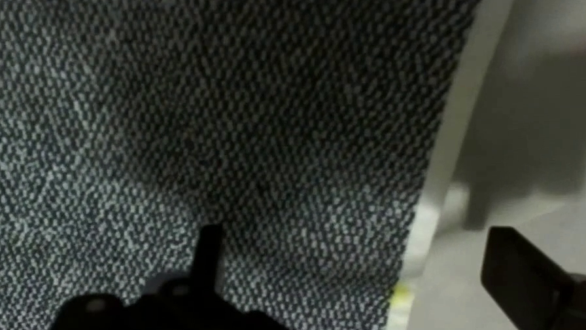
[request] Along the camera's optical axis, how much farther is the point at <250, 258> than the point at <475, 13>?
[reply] around 3.8 cm
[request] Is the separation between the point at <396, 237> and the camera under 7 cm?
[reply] no
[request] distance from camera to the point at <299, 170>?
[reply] around 16.6 cm
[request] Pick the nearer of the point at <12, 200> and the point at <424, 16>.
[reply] the point at <424, 16>
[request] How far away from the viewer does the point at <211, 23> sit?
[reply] around 14.9 cm
